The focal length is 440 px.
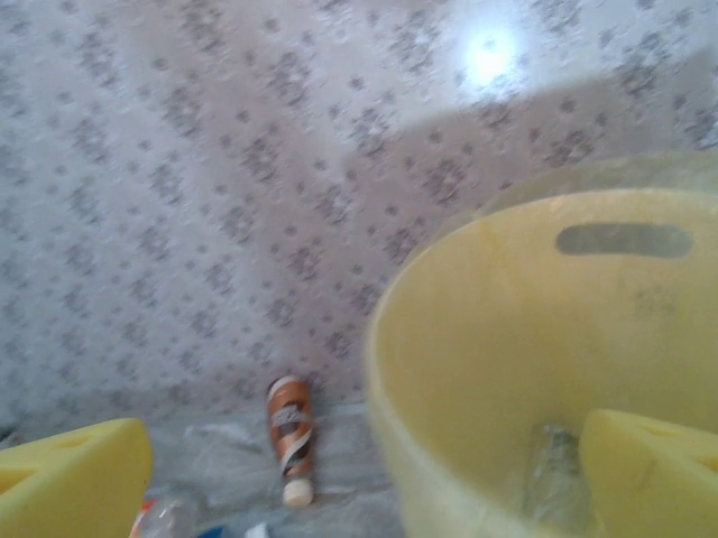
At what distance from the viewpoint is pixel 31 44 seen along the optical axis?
1.347 ft

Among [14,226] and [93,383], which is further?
[93,383]

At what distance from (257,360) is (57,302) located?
0.952 ft

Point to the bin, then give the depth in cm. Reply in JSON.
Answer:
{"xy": [505, 337], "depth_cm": 34.0}

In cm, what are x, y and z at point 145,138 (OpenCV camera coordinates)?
(-22.2, -13.6, 45.0)

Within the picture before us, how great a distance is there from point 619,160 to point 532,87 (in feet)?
0.356

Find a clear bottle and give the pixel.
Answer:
[552, 472]

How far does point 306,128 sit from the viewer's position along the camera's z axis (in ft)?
1.384

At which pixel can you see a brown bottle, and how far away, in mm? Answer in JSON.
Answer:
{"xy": [290, 430], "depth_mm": 545}

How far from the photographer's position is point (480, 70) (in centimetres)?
37.2

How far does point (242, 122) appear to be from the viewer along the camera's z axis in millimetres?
427

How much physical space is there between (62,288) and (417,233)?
1.594ft

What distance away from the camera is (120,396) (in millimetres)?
712

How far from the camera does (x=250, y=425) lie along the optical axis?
639 millimetres

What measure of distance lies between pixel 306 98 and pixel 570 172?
25.7cm

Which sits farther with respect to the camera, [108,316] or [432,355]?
[108,316]

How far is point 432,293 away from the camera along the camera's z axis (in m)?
0.302

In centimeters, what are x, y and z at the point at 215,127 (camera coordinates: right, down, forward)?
(-14.3, -14.1, 43.2)

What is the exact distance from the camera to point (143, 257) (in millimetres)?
539
